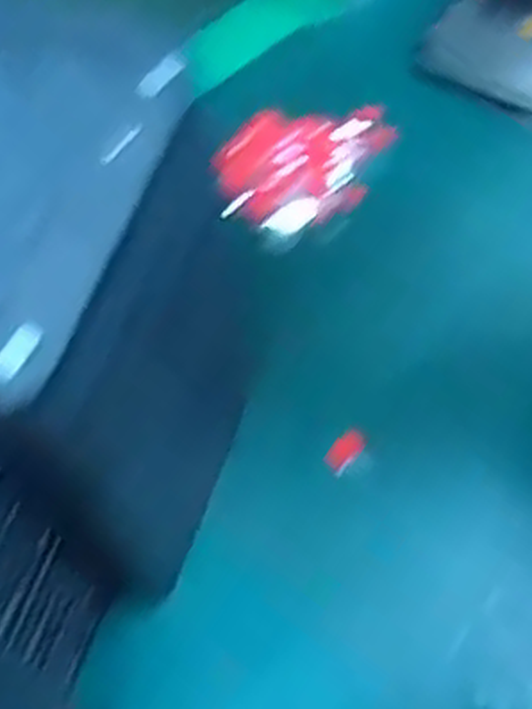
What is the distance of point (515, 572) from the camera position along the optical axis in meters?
0.435

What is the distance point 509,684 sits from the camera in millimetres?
414

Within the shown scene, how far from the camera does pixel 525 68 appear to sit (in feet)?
1.637

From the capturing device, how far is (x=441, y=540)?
17.62 inches

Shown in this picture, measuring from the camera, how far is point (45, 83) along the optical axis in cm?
25.5

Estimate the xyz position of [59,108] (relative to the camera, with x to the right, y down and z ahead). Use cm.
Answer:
(-5.1, -6.1, 25.1)

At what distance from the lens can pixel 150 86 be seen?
0.249m

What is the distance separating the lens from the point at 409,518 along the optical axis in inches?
17.86

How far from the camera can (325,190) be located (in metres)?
0.486

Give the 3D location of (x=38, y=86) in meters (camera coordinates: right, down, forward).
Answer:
(-0.058, -0.068, 0.255)

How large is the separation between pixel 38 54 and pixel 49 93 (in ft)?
0.048

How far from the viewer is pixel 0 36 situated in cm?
26.3

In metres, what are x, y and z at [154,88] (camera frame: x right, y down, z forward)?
(-0.028, -0.066, 0.249)
